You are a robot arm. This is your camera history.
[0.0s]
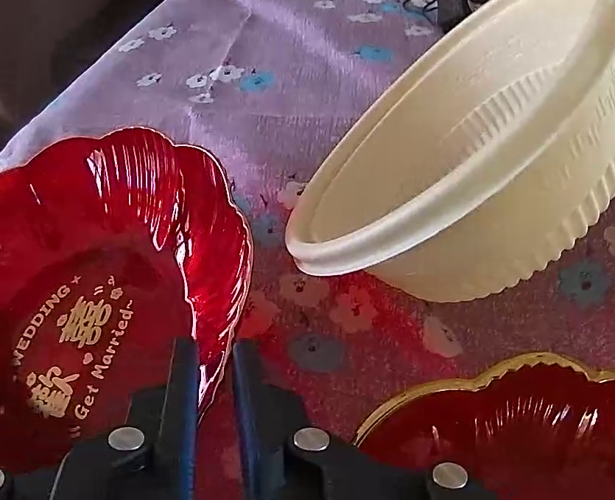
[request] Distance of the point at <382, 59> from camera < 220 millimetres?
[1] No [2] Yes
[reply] 1
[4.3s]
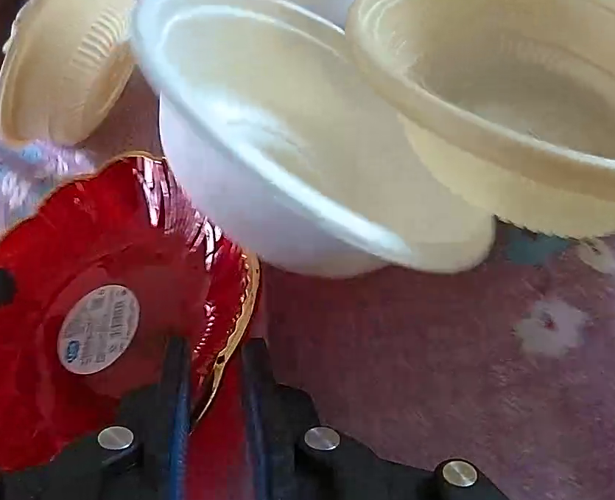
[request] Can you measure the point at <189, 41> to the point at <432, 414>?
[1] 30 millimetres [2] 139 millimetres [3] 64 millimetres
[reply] 2
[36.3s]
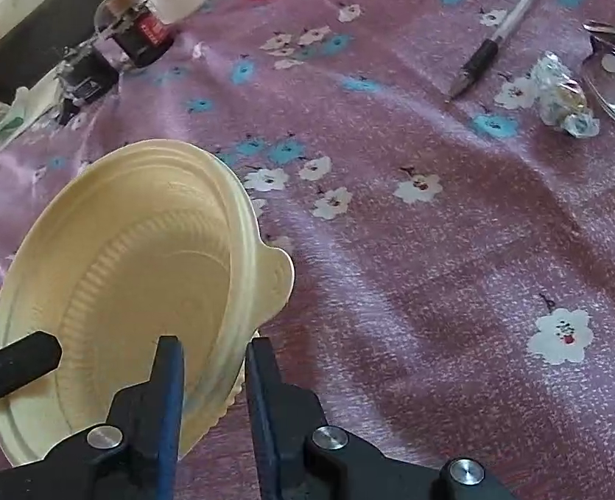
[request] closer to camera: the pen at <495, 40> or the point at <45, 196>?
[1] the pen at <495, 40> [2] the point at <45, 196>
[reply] 1
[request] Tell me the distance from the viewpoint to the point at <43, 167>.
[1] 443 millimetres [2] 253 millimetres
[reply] 1
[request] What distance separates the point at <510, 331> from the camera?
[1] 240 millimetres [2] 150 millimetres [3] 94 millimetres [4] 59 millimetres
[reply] 2
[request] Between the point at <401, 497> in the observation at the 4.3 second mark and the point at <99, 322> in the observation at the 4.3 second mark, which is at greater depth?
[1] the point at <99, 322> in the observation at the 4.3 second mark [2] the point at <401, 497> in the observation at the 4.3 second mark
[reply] 1
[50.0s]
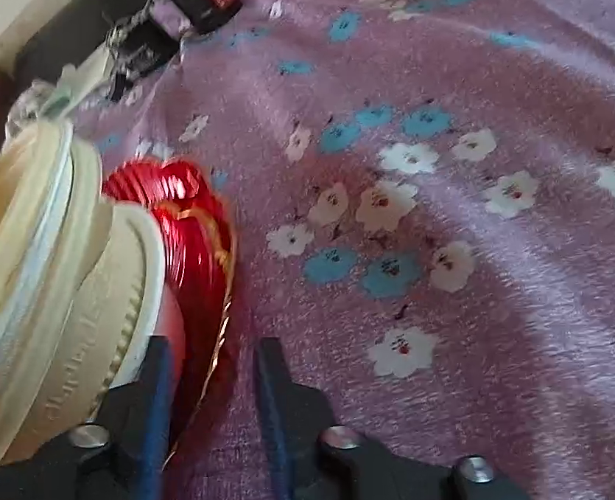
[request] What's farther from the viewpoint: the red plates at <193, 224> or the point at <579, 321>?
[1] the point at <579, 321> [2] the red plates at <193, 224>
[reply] 2
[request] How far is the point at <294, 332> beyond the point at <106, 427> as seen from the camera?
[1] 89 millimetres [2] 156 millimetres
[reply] 1
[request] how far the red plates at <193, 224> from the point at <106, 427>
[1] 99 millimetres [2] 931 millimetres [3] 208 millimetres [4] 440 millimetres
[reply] 1
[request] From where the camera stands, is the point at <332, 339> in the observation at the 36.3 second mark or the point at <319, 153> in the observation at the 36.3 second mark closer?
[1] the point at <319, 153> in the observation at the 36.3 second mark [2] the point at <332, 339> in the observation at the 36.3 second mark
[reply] 2
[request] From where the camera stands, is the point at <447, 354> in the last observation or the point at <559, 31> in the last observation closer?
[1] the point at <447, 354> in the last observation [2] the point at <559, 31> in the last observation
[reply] 1
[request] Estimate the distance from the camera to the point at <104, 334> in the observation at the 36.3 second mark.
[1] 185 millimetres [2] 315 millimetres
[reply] 1
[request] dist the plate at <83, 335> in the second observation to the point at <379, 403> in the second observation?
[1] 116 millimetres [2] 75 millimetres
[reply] 1
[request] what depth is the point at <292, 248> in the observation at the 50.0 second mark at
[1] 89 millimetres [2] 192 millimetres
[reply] 2
